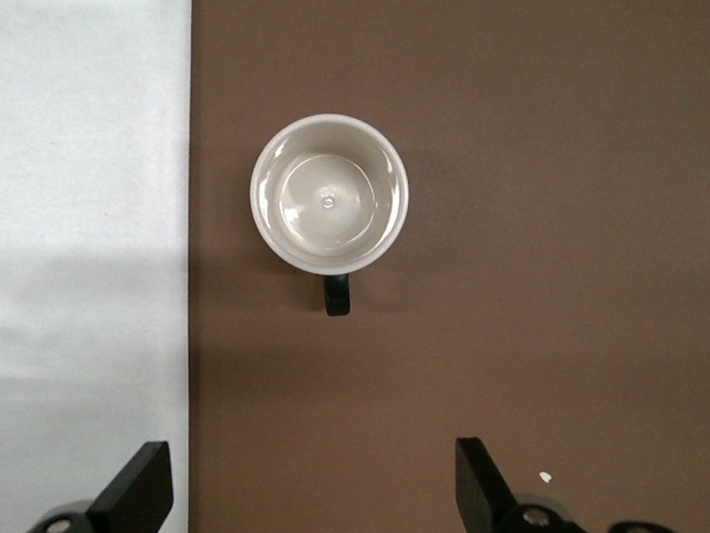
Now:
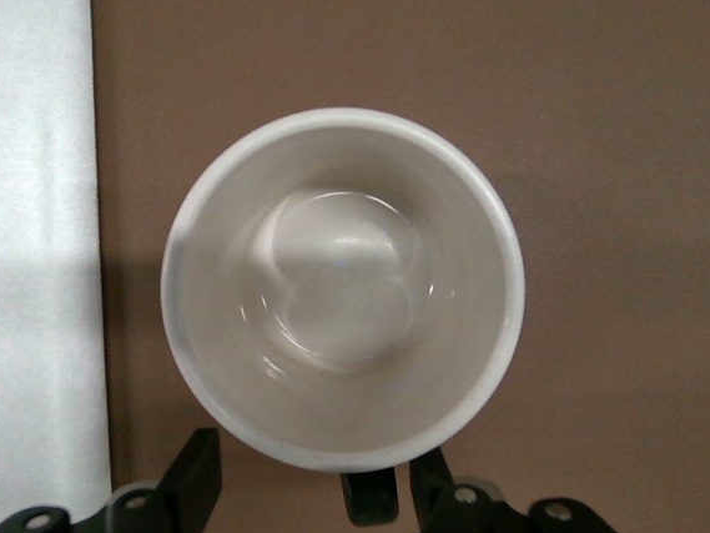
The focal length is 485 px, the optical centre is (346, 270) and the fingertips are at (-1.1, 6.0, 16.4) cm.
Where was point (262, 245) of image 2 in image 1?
[283, 183]
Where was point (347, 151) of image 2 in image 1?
[333, 133]
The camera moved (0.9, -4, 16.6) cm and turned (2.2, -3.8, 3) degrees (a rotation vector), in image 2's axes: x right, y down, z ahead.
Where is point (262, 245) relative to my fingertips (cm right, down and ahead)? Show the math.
Same point in image 1: (283, 183)
Lens distortion: small
With the camera's turn undone = (283, 183) rotated by (-2.2, 3.8, -3) degrees = (312, 205)
Shift in x = 312 - 262 = 50 px
Pixels from centre = 312 - 346 = -34 px
Depth = (focal length * move right - pixels from centre * move ahead) / shift = (485 * 0.9 - (-34) * 16.6) / 50 = (436.5 - (-564.4)) / 50 = 1000.9 / 50 = 20.0 cm
Right of the camera = (x - centre x) * depth / focal length = (262 - 346) * 20.0 / 485 = -3.5 cm
Down from the camera = (y - centre y) * depth / focal length = (245 - 270) * 20.0 / 485 = -1.0 cm
From the fingertips = (right, down, depth) - fingertips = (-3.5, -1.0, 20.0) - (-1.1, 6.0, 16.4) = (-2.4, -7.0, 3.6) cm
Is that point where the fingertips would close? no
